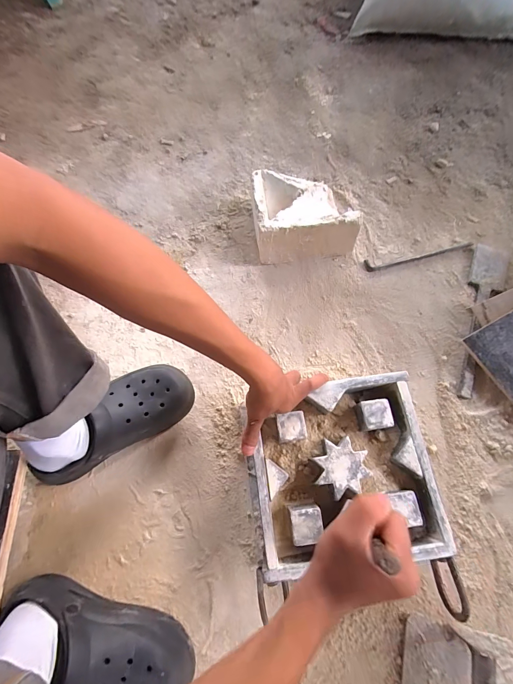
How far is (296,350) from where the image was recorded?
0.609 meters

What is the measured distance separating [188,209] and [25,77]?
2.406ft

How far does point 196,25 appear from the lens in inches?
40.94

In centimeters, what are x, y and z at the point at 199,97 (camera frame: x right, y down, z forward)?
(-16.2, -70.0, 90.3)

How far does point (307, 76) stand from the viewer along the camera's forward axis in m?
0.925

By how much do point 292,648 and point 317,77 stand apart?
4.010 feet

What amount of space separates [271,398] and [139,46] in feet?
4.017

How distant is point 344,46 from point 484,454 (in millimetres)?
1242

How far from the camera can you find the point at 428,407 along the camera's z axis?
0.564m

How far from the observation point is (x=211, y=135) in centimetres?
83.2

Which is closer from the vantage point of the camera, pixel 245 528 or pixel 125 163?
pixel 245 528

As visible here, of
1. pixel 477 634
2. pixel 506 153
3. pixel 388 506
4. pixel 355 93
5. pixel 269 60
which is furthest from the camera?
pixel 269 60

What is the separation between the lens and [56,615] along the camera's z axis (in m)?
0.408

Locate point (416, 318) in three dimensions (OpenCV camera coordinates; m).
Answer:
(0.316, -0.047, 0.624)

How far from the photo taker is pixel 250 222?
731 mm

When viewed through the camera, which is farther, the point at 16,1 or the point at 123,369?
the point at 16,1

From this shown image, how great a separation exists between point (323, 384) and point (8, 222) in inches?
14.96

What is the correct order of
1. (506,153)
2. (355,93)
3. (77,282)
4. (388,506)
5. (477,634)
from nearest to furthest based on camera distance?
(77,282)
(388,506)
(477,634)
(506,153)
(355,93)

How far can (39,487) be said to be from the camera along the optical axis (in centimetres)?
52.0

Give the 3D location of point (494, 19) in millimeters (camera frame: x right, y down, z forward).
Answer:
(699, -946, 927)

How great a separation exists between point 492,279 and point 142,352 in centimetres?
71.0

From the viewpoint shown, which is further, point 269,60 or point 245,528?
point 269,60

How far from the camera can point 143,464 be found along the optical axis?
1.761 feet
